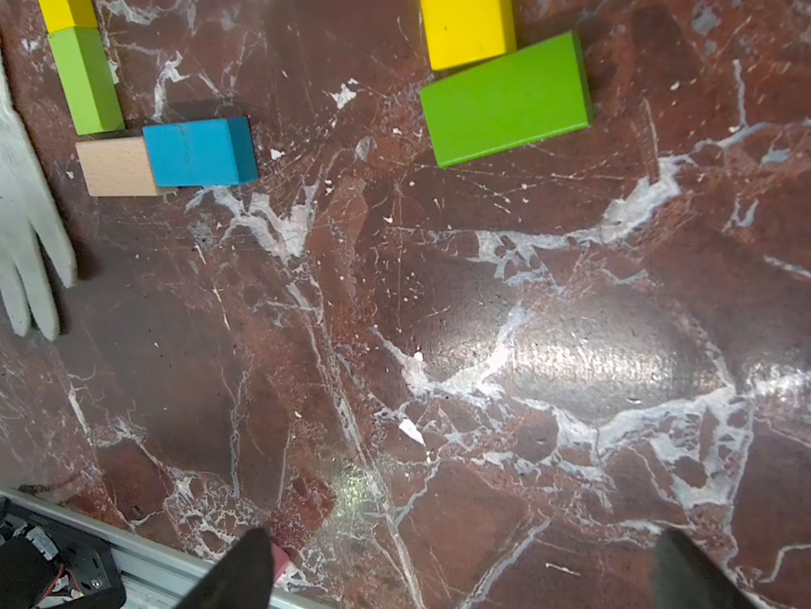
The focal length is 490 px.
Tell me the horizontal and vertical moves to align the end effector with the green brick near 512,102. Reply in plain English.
1.7 centimeters to the right and 5.8 centimeters up in the gripper frame.
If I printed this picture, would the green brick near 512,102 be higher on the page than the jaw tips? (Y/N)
Y.
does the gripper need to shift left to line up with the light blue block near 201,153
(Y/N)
Y
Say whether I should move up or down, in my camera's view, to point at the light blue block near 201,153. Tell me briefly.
Camera frame says up.
